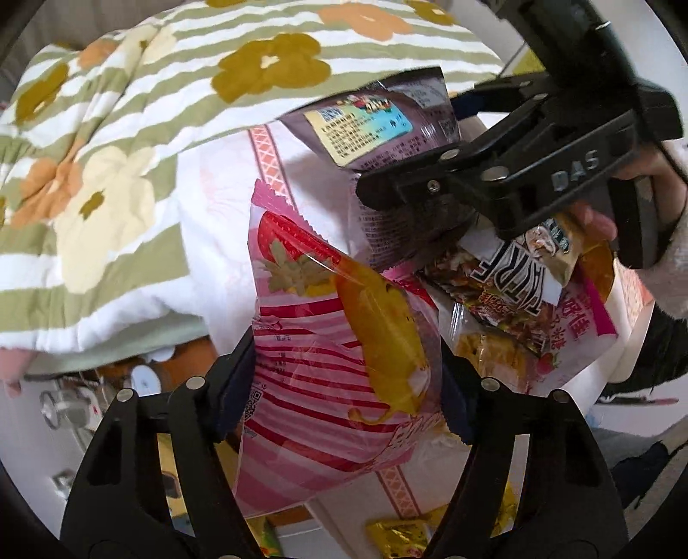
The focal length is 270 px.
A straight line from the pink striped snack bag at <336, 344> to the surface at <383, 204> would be 2.5 inches long.
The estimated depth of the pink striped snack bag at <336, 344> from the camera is 3.2 inches.
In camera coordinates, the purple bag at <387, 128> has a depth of 4.6 inches.
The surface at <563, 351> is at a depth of 5.4 inches.
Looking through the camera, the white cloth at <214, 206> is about 6.4 inches away.
